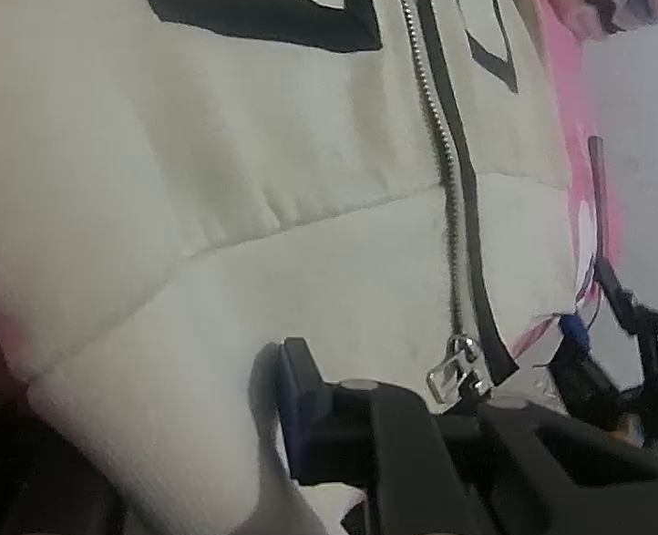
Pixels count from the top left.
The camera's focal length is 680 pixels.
Which is closer to the camera if you compare the point at (237, 156) and the point at (79, 391)? Answer in a sentence.
It looks like the point at (79, 391) is nearer.
How distant is the point at (41, 95) from the point at (578, 347) in centimetres? Tell me briefly.
Roughly 46.7 cm.
Verify: the point at (621, 522) has smaller depth from the camera than the point at (41, 95).
Yes
Please report how much more distance separates the camera from the point at (624, 185) than from the point at (470, 450). (in centimetres) Answer in a sentence.
It's 142.6 cm farther away.
the depth at the point at (578, 347) in centimetres? Answer in a sentence.
It's about 49.3 cm away.
